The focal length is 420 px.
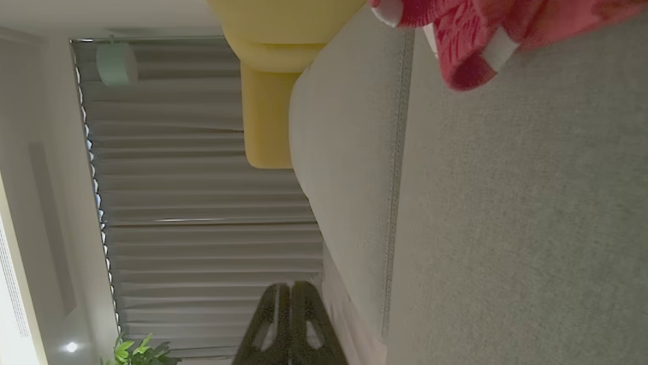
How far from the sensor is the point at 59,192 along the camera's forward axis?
3.611 meters

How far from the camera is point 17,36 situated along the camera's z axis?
3.148 metres

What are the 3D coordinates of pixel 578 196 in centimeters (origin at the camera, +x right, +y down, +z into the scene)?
(9.8, 0.6, 17.2)

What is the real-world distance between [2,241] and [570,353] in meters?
3.337

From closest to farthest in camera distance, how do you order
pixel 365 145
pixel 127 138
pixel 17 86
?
pixel 365 145 → pixel 17 86 → pixel 127 138

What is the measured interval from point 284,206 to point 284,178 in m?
0.258

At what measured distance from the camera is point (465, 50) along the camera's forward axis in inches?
7.30

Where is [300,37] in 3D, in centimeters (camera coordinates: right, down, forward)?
(-7.6, -43.1, 137.2)

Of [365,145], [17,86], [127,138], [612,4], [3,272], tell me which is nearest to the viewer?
[612,4]

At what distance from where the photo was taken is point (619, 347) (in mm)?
146

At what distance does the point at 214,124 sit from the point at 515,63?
3.656m

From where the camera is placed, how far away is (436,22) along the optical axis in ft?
0.739

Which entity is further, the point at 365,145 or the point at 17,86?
the point at 17,86

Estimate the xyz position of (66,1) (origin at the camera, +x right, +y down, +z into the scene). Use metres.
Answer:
(-1.304, -0.915, 2.196)

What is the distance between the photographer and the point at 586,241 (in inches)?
6.52

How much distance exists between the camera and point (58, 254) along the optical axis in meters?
3.534

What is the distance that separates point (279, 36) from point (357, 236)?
87.1 centimetres

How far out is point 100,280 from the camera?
12.459 ft

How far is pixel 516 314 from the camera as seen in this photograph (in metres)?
0.201

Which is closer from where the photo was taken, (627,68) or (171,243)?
(627,68)

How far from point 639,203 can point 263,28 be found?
3.953 feet

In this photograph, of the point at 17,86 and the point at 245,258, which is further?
the point at 245,258

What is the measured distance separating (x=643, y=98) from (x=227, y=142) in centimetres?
372.3
